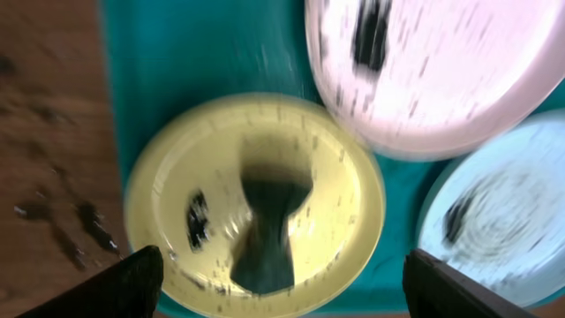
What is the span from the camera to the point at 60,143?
19.7 cm

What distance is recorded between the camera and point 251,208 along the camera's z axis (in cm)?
21.0

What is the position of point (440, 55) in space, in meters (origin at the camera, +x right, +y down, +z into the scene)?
(0.107, -0.072, 0.195)

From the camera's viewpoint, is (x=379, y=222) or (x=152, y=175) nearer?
(x=152, y=175)

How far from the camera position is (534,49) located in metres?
0.19

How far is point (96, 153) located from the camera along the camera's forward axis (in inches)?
7.95

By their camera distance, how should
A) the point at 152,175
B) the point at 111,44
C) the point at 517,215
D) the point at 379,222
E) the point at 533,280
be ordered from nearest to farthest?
1. the point at 111,44
2. the point at 152,175
3. the point at 379,222
4. the point at 517,215
5. the point at 533,280

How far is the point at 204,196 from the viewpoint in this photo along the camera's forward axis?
217mm

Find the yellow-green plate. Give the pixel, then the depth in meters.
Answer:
(177, 177), 0.209 meters

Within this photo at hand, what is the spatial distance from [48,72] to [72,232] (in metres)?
0.12

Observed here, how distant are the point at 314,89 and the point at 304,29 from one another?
39 mm

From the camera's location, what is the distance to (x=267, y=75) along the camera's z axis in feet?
0.64

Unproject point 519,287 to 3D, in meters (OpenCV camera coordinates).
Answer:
(0.237, 0.128, 0.285)

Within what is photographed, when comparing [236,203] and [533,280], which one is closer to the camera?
[236,203]

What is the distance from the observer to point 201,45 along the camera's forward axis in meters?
0.18

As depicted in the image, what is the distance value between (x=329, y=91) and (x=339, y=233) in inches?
4.66

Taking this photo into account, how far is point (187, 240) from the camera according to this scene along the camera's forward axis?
0.23m

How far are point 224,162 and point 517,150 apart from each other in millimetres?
236
